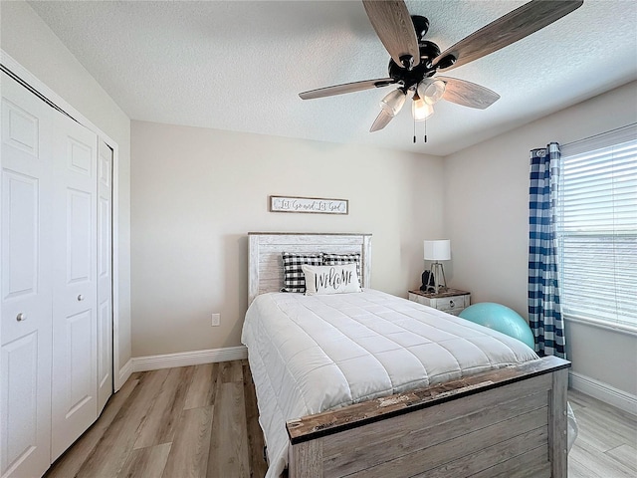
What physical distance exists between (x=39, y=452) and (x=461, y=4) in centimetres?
329

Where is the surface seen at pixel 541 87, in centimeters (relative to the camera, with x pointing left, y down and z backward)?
(-179, -122, -212)

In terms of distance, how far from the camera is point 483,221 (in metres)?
3.33

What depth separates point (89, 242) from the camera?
191 centimetres

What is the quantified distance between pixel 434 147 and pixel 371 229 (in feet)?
4.59

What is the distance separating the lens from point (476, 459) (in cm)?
120

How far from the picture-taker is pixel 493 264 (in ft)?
10.5

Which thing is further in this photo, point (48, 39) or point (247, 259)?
point (247, 259)

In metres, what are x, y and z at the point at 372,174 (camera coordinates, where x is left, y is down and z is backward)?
(-0.74, -0.87, -3.59)

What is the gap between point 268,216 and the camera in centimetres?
313

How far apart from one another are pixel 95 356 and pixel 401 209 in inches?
141

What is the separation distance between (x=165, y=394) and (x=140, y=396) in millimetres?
199

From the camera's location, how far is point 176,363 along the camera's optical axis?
110 inches

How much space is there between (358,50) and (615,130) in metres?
2.23

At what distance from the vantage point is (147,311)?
8.96 ft

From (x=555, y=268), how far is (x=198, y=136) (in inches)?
151

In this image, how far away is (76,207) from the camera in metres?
1.77

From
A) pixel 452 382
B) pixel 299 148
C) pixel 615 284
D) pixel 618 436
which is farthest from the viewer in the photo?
pixel 299 148

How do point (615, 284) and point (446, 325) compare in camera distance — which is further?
point (615, 284)

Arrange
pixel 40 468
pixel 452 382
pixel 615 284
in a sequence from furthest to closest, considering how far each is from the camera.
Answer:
pixel 615 284
pixel 40 468
pixel 452 382

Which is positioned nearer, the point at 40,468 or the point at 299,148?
the point at 40,468

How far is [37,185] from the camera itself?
1.44 meters

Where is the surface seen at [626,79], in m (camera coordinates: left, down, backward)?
(-2.34, -1.21, -2.01)
